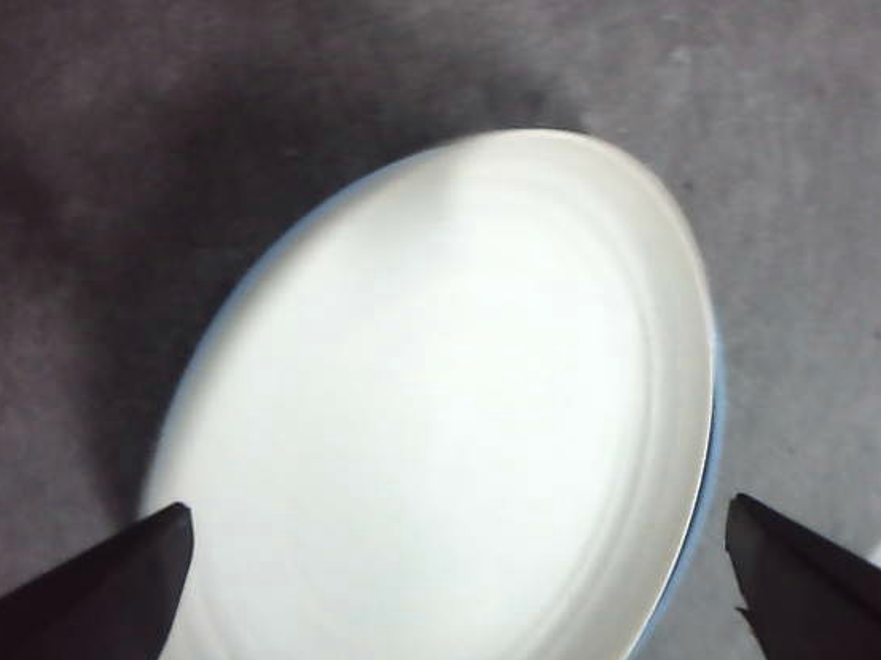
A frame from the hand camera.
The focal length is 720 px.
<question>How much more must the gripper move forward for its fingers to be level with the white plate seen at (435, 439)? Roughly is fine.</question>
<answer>10cm</answer>
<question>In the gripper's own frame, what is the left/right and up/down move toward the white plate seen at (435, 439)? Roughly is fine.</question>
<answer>1cm left, 4cm down</answer>
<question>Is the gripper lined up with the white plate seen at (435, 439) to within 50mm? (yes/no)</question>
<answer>Yes</answer>
